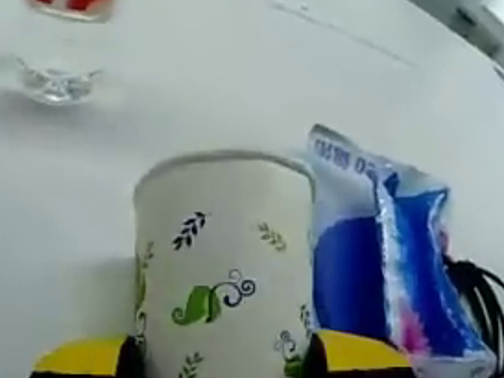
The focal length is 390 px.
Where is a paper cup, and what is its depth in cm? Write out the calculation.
Pixel: (222, 218)
Edges: (137, 294), (311, 294)
Apparent span = 311 - 137 = 174 px
True span ~ 5.1 cm
Distance = focal length * true span / apparent span = 390 * 5.1 / 174 = 11.4 cm
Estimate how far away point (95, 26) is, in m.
0.175
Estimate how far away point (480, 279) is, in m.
0.250
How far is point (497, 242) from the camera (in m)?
0.334
